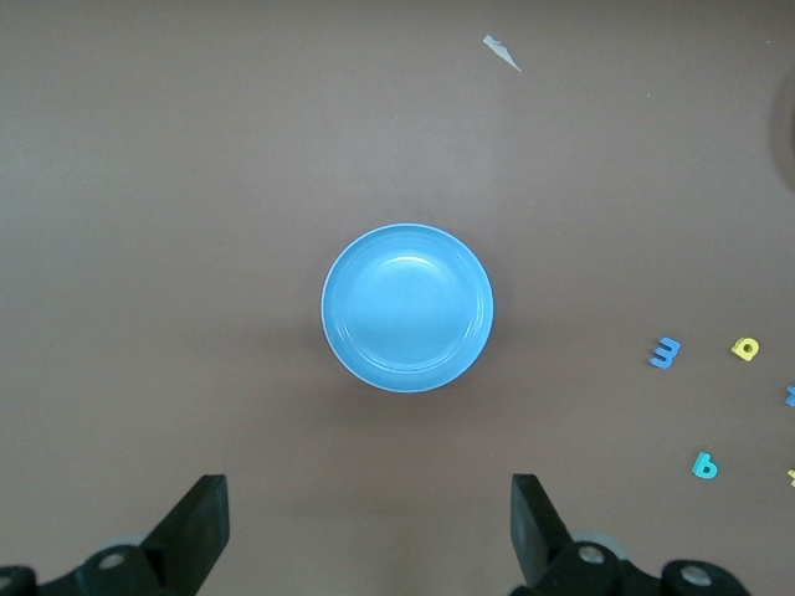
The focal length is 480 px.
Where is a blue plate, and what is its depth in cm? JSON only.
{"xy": [406, 303], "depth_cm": 57.3}
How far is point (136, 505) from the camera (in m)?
0.621
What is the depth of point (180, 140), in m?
0.550
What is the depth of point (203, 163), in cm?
55.4
